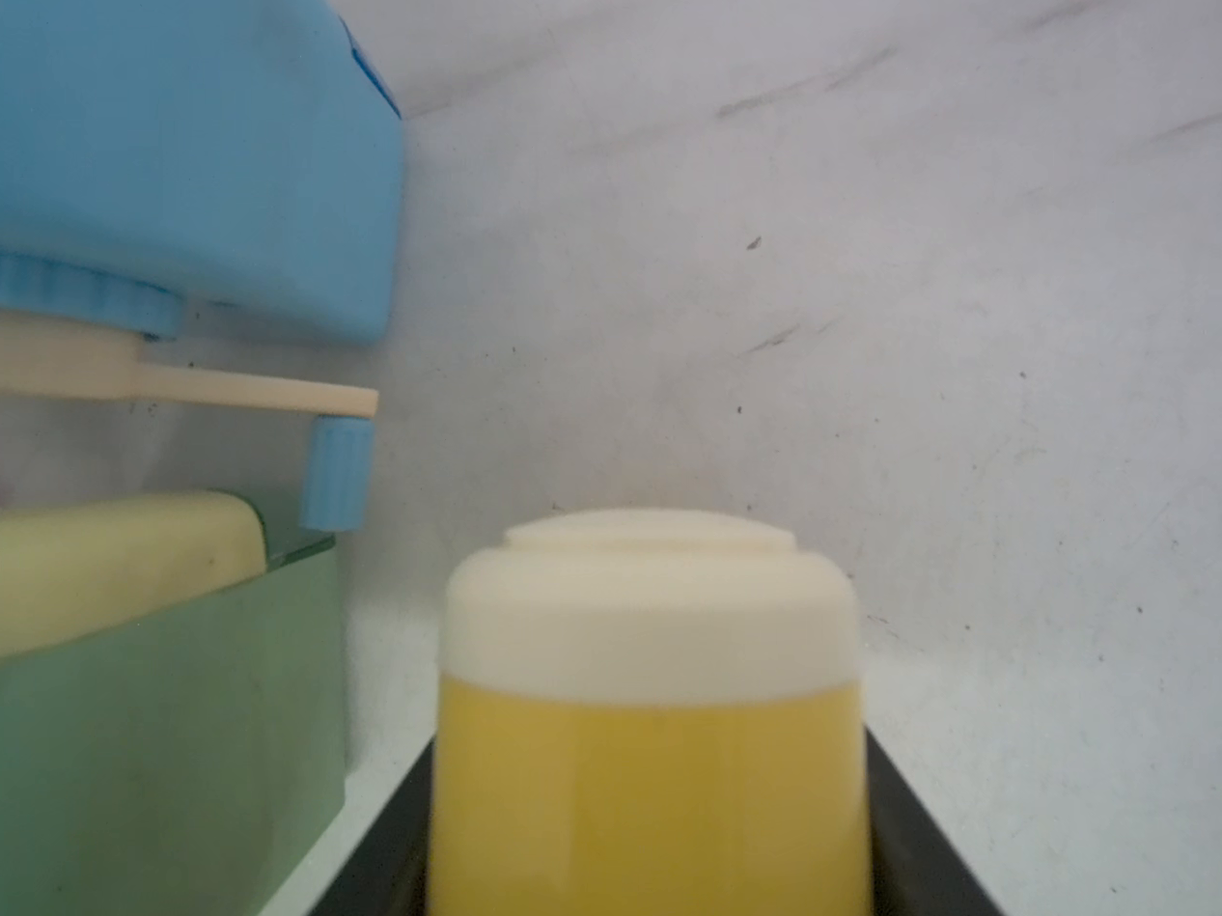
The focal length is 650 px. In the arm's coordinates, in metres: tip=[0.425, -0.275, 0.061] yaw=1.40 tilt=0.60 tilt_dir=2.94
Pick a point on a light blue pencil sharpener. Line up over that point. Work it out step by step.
Light blue pencil sharpener: at (46, 96)
Going straight down, the gripper lands at: (620, 645)
Offset right in the image ≈ -0.064 m
Offset up in the image ≈ 0.074 m
Image right, in the arm's axes = (cos(yaw), sin(yaw)) = (cos(1.40), sin(1.40)) = (0.170, 0.985)
Image up, in the arm's axes = (-sin(yaw), cos(yaw)) = (-0.985, 0.170)
Move = offset right × image right + offset up × image up = -0.064 × (0.170, 0.985) + 0.074 × (-0.985, 0.170) = (-0.084, -0.050) m
Goal = tip + move = (0.425, -0.275) + (-0.084, -0.050) = (0.341, -0.325) m
Length of the move = √((-0.084)² + (-0.050)²) = 0.098 m
Lined up before the move (within 0.02 m)? 0.098 ≥ 0.02, so no
